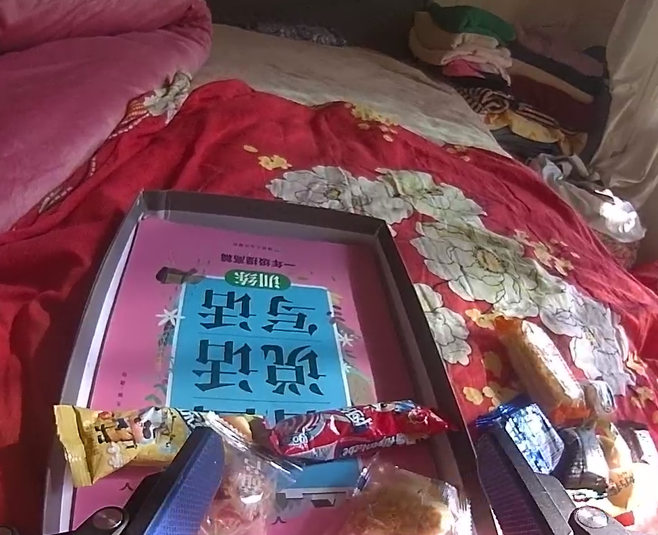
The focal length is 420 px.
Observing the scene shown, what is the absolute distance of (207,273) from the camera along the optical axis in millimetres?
313

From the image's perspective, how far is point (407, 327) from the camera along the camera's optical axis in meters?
0.310

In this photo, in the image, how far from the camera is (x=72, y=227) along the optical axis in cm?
28.4

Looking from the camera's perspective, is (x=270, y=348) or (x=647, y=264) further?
(x=647, y=264)

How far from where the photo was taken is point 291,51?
1275 mm

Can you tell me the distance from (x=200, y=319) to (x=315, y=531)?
158 mm

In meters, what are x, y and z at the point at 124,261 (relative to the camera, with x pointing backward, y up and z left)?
(-0.293, 0.009, 0.156)

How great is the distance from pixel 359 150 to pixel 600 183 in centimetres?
137.6

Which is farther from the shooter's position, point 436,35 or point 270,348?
point 436,35

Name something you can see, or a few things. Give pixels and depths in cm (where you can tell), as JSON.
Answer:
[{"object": "clear plastic-wrapped yellow snack", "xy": [404, 513]}, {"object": "glossy pink-and-blue paper book cover", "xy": [255, 334], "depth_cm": 27.9}, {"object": "red crinkly foil snack packet", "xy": [357, 431], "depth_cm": 21.4}]

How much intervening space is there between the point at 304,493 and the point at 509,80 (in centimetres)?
184.3

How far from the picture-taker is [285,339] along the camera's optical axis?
0.924 feet

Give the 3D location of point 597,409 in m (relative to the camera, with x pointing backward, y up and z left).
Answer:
(-0.278, -0.111, -0.221)

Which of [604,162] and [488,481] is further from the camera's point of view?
[604,162]

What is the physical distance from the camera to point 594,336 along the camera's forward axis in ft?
1.196

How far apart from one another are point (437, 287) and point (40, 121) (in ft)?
1.434

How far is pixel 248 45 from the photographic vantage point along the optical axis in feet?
4.040

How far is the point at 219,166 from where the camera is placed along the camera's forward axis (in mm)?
440
